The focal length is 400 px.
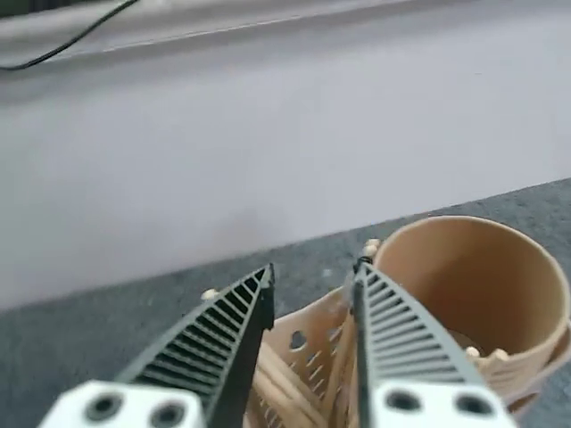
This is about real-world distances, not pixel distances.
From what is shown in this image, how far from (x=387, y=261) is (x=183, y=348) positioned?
12.5 cm

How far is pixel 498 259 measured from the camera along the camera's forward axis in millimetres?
189

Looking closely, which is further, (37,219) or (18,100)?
(37,219)

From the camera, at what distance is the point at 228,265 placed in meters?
0.446

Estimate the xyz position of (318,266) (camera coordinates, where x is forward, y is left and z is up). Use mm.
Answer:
(431, -36, -57)

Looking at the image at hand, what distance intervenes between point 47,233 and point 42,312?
0.093 metres

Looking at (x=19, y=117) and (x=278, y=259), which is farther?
(x=278, y=259)

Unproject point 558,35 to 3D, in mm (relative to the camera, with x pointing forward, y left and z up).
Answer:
(377, -258, 168)

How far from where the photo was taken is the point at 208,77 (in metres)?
0.329

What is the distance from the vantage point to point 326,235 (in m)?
0.468

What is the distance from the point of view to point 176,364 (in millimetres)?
89

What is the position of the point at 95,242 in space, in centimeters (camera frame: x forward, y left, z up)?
(40.6, 19.0, -3.0)

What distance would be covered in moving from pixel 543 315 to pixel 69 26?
30.4 centimetres

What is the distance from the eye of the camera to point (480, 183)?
475mm

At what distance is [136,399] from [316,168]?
1.154 ft

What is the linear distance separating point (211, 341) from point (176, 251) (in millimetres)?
353

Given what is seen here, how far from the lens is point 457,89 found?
1.279ft

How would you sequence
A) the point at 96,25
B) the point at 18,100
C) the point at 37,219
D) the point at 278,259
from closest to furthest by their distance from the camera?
1. the point at 96,25
2. the point at 18,100
3. the point at 37,219
4. the point at 278,259

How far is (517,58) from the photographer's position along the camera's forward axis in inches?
15.10

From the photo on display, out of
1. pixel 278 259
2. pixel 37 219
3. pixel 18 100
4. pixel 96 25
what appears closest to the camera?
pixel 96 25

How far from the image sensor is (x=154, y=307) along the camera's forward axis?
0.410 metres

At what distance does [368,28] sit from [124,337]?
0.353m

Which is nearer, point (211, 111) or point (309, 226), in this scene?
point (211, 111)
